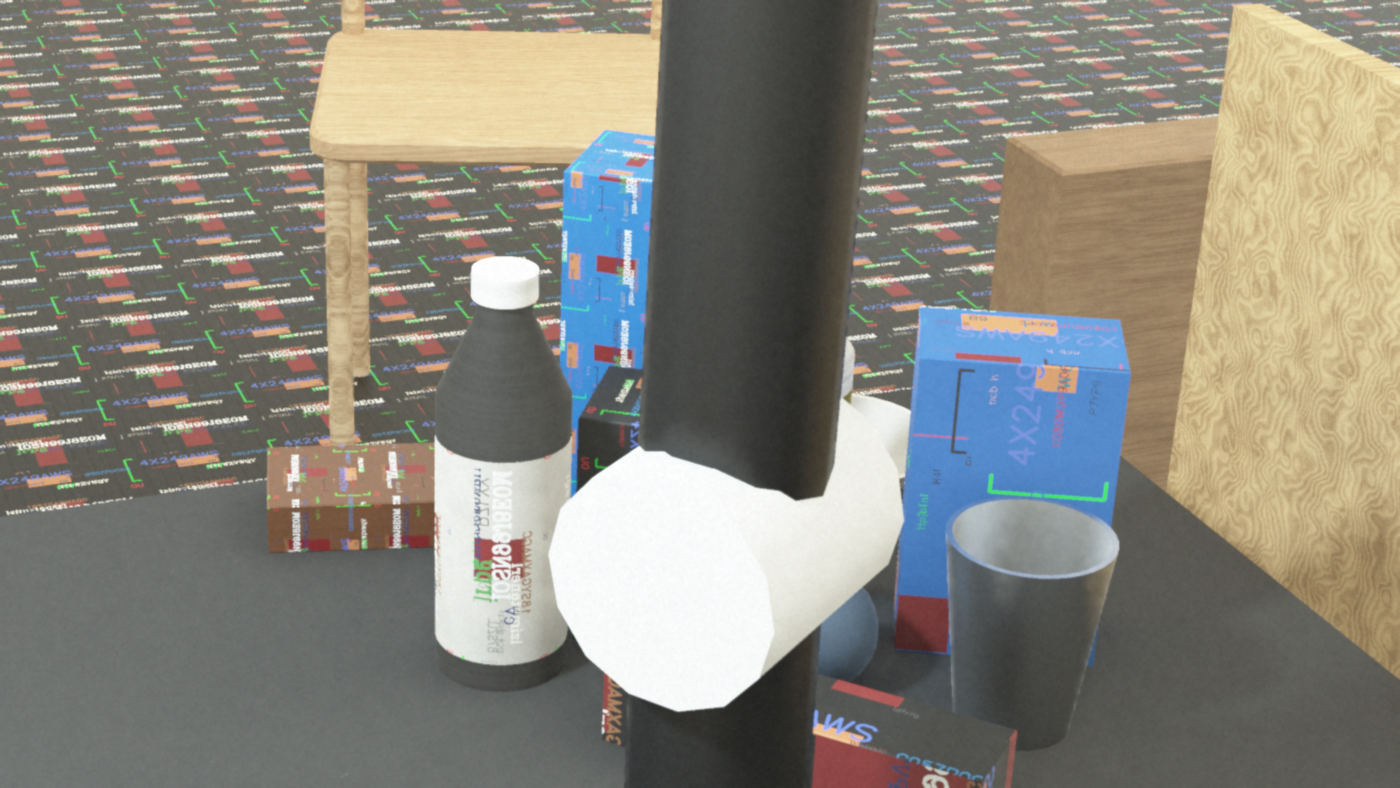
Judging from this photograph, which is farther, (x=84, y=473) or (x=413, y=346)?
(x=413, y=346)

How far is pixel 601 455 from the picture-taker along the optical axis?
1.148m

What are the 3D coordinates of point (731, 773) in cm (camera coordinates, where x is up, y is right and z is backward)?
(-14.0, 1.2, -89.8)

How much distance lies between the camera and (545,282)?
349.6 centimetres

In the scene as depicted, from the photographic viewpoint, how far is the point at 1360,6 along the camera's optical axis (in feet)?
16.540

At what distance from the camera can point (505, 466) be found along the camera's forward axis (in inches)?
43.21

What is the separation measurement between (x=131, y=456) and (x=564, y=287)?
1795 millimetres

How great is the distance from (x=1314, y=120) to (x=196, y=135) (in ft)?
9.380

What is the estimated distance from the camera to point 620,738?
1.108 meters

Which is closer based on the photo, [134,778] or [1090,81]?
[134,778]

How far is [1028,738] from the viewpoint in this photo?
1.117 metres

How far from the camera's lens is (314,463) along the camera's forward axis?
129.3 centimetres

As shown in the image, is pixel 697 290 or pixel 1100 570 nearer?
pixel 697 290

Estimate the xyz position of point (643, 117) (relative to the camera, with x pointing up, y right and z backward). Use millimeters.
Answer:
(312, -64, -2746)

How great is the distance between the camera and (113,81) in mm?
4239

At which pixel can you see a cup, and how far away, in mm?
(1022, 616), 1081 mm

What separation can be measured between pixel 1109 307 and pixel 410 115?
2.681 feet

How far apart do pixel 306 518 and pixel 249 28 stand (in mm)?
3450
